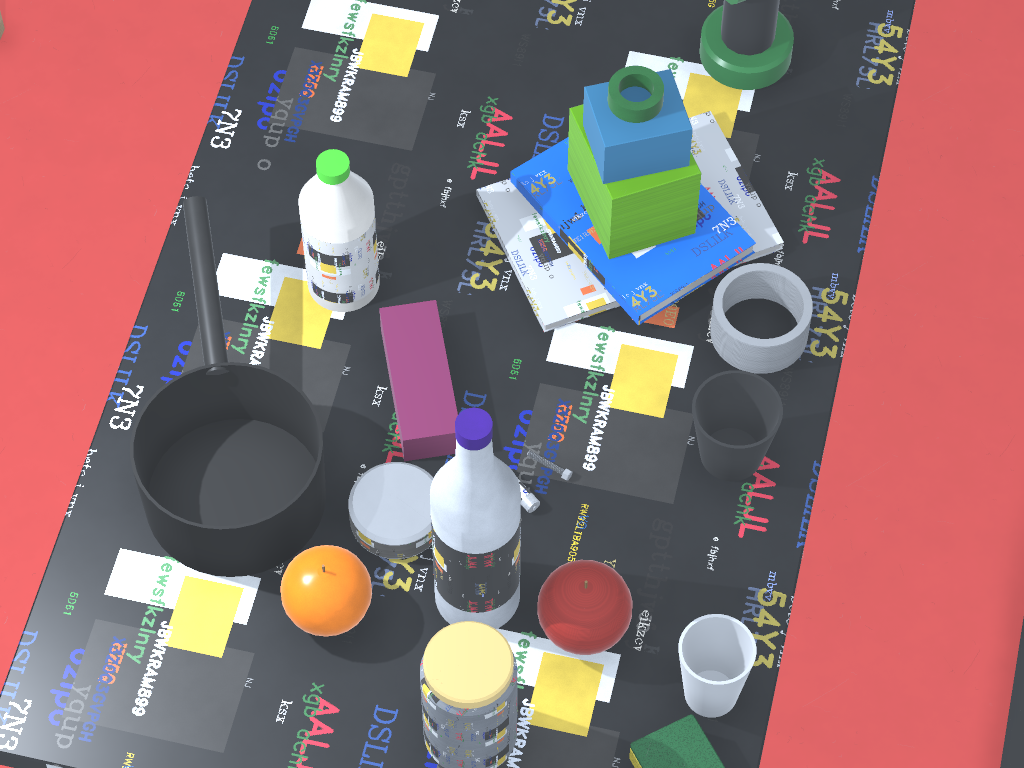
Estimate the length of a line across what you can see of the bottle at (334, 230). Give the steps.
True size ≈ 6.7 cm
Edges: (302, 233), (375, 227)
Size in pixels = √((375 - 302)² + (233 - 227)²) = 73 px
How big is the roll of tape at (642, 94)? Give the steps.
True size ≈ 5.0 cm
Edges: (608, 94), (663, 94)
Size in pixels = 663 - 608 = 55 px
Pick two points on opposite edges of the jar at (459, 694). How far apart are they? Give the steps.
True size ≈ 7.8 cm
Edges: (421, 694), (516, 694)
Size in pixels = 516 - 421 = 95 px
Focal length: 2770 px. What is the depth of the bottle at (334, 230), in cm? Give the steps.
Depth = focal length × true size / size in pixels = 2770 × 6.7 / 73 = 254.2 cm
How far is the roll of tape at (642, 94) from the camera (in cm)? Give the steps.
Depth = focal length × true size / size in pixels = 2770 × 5.0 / 55 = 251.8 cm
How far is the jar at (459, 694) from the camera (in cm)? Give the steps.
Depth = focal length × true size / size in pixels = 2770 × 7.8 / 95 = 227.4 cm
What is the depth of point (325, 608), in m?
2.40
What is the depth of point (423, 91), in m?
2.76
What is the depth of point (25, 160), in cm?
386.7
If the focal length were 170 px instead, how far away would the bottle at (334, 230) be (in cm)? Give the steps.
Depth = focal length × true size / size in pixels = 170 × 6.7 / 73 = 15.6 cm
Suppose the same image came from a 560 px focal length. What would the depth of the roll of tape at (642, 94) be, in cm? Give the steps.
Depth = focal length × true size / size in pixels = 560 × 5.0 / 55 = 50.9 cm
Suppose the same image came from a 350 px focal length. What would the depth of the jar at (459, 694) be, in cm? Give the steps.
Depth = focal length × true size / size in pixels = 350 × 7.8 / 95 = 28.7 cm
